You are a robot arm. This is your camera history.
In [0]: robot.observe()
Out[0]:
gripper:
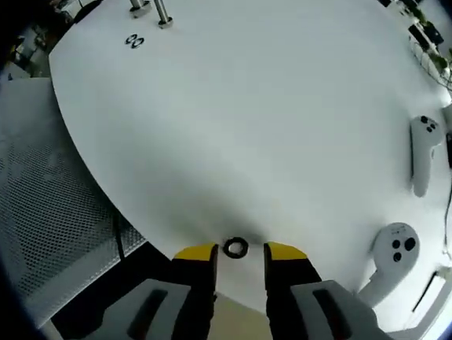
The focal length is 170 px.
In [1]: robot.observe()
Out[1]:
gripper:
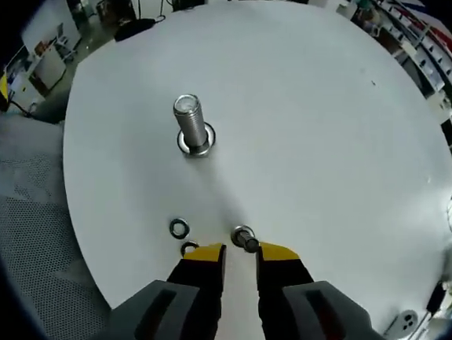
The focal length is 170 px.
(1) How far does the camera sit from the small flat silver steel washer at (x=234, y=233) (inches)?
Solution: It's about 5.6 inches away.
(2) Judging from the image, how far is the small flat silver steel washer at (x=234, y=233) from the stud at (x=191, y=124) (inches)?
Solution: Estimated: 3.9 inches.
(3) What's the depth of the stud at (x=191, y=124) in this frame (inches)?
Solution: I'd say 4.6 inches.
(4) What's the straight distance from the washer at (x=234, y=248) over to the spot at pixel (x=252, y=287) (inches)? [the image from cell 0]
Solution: Looks like 1.8 inches.
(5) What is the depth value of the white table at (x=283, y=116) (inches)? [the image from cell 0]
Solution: The white table at (x=283, y=116) sits about 5.2 inches away.
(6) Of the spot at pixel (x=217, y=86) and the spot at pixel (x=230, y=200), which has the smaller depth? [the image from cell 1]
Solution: Closer: the spot at pixel (x=230, y=200)
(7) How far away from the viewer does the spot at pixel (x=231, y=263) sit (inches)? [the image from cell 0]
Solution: 4.8 inches or so.
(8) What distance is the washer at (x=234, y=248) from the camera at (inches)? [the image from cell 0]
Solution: 4.9 inches from the camera.
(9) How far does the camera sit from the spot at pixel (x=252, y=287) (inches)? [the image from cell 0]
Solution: Approximately 4.8 inches.
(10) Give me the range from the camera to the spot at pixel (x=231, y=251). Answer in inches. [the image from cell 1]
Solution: 5.4 inches or so.
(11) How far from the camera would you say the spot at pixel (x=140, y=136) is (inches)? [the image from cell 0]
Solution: Depth: 5.3 inches.
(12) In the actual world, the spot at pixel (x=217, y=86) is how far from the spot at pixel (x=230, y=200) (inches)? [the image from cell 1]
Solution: It's about 5.6 inches.
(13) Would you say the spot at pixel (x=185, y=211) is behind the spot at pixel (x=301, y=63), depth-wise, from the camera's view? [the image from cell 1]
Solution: no
